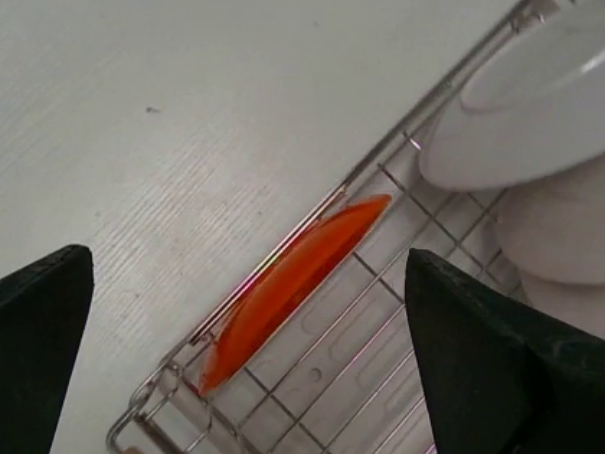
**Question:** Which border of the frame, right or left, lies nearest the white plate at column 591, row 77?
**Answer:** Right

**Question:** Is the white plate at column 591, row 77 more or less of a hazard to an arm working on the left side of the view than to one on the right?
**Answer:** Less

